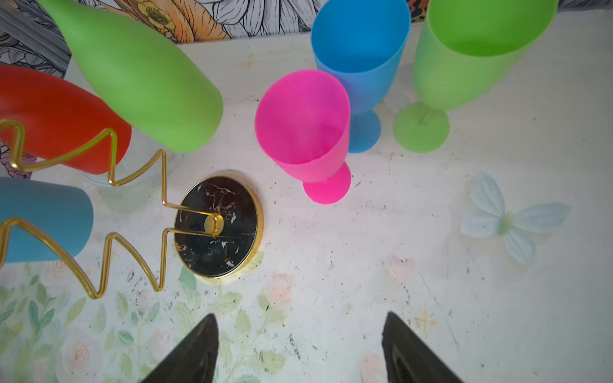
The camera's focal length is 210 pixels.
The distance between the lens and pixel 60,129 is 0.200 metres.
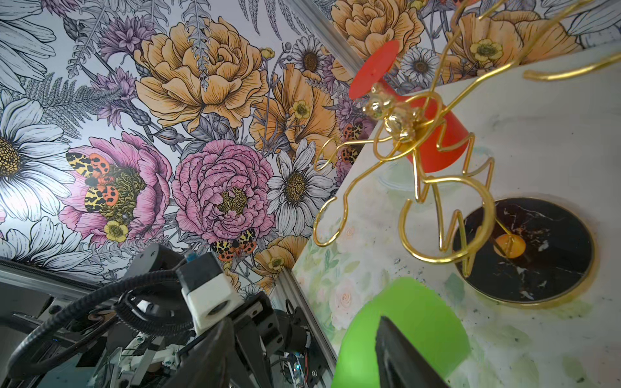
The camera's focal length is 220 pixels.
The distance between the lens and pixel 204,96 is 0.641 metres.
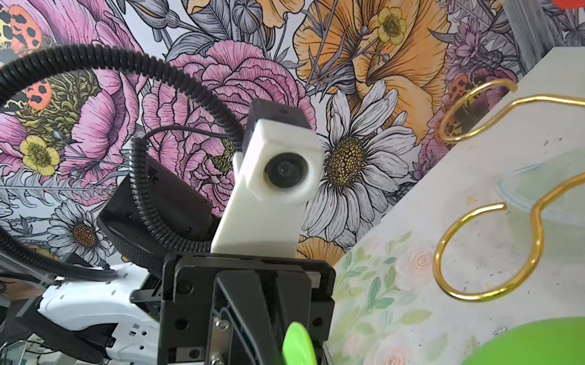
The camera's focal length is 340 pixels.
The distance between the lens and pixel 416,304 is 0.508 metres.
